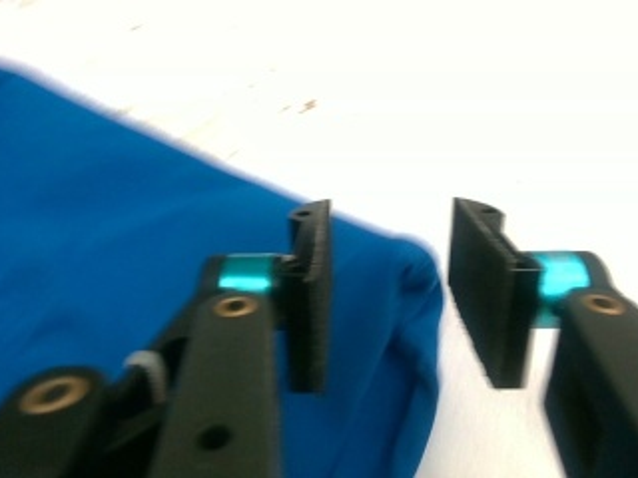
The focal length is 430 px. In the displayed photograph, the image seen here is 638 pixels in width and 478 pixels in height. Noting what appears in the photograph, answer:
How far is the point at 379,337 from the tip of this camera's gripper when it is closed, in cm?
2.9

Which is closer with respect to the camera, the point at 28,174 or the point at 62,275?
the point at 62,275

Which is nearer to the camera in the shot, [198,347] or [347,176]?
[198,347]

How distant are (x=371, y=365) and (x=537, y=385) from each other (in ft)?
0.183

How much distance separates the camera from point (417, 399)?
0.120 m

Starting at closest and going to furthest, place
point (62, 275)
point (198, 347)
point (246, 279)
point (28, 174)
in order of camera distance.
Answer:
point (198, 347) → point (246, 279) → point (62, 275) → point (28, 174)

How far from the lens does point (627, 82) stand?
229mm

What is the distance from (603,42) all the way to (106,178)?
11.49 inches

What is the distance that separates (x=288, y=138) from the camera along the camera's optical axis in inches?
9.13

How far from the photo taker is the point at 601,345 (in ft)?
0.190

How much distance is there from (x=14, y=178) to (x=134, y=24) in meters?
0.207

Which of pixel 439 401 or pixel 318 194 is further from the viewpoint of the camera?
pixel 318 194

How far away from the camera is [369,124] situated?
232 mm

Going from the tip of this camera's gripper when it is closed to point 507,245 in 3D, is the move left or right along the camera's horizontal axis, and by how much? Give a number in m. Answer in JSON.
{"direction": "right", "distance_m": 0.020}

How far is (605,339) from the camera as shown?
0.059 m

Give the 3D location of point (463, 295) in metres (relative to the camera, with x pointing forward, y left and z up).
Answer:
(0.099, -0.034, -0.013)

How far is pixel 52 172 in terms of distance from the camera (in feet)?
0.639

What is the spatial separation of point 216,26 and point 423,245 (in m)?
0.261

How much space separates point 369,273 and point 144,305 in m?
0.080

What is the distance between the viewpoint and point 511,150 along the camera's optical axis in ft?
0.677

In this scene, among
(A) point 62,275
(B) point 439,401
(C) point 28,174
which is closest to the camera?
(B) point 439,401

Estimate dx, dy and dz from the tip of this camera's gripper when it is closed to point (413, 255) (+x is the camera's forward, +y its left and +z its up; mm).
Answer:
(43, -18, 0)

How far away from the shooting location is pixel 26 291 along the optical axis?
163mm

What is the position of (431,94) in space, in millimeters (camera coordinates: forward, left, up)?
(242, -64, 82)

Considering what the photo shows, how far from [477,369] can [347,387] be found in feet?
0.163

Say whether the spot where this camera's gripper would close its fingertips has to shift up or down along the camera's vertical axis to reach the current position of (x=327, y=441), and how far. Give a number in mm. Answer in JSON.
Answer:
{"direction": "down", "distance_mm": 44}

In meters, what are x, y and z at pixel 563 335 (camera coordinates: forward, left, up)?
(0.068, -0.040, -0.016)
